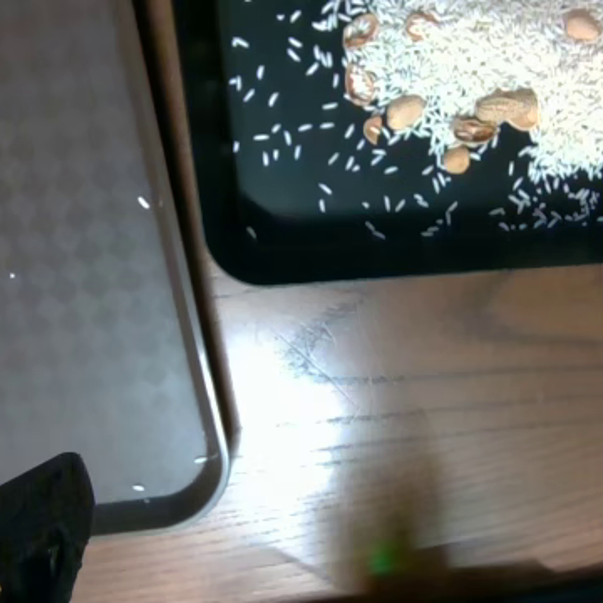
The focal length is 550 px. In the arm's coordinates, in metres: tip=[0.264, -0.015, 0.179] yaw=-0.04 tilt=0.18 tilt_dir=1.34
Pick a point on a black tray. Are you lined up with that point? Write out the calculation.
Black tray: at (307, 245)
Spot straight below the gripper: (338, 291)
Error right in the picture ≈ -0.016 m
Error up in the picture ≈ 0.015 m
Picture right, in the arm's axes = (cos(yaw), sin(yaw)) = (cos(-0.04), sin(-0.04)) = (0.999, -0.040)
Picture up, in the arm's axes = (-sin(yaw), cos(yaw)) = (0.040, 0.999)
Move = error right × picture right + error up × picture up = -0.016 × (0.999, -0.040) + 0.015 × (0.040, 0.999) = (-0.015, 0.016) m
Goal = tip + move = (0.264, -0.015) + (-0.015, 0.016) = (0.249, 0.001) m
Length of the move = √((-0.015)² + 0.016²) = 0.022 m
Lined up (within 0.02 m)? 0.022 ≥ 0.02, so no
